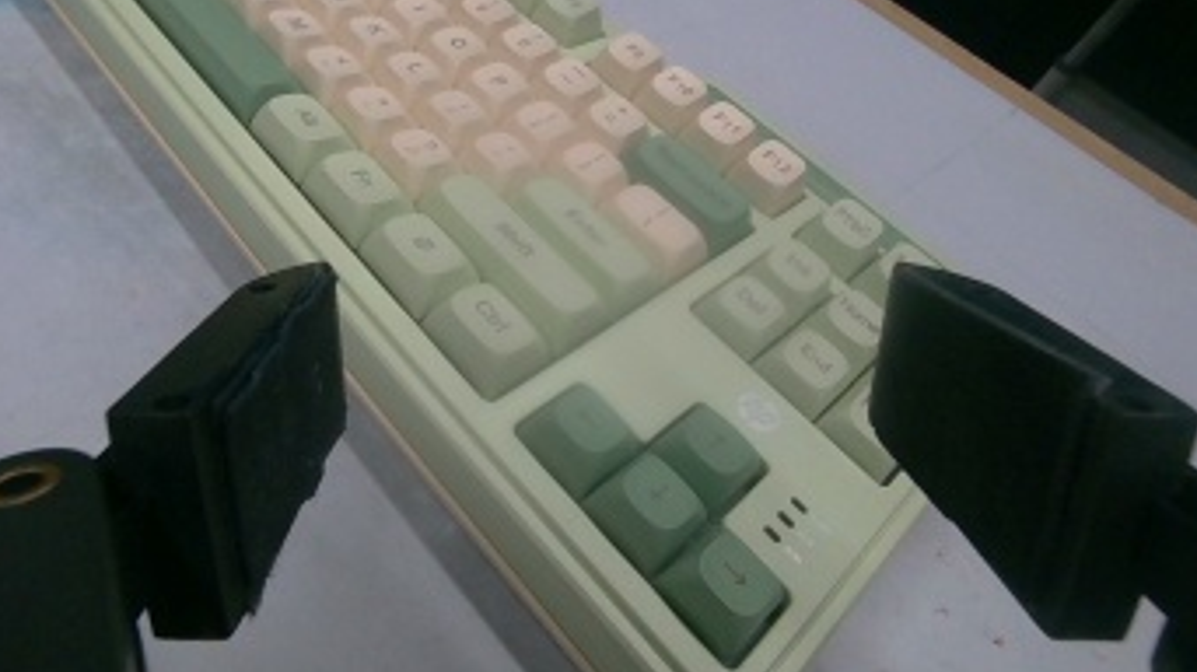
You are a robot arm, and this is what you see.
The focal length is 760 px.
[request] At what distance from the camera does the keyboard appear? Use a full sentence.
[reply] The distance from the camera to the keyboard is 0.176 m.
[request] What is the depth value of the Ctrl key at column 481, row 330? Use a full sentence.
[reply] The Ctrl key at column 481, row 330 appears at a camera distance of 0.154 m.
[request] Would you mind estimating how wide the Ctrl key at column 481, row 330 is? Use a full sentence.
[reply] The estimated width of the Ctrl key at column 481, row 330 is 0.022 m.
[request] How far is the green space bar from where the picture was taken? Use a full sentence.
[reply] From where the picture was taken, the green space bar is about 0.187 m away.
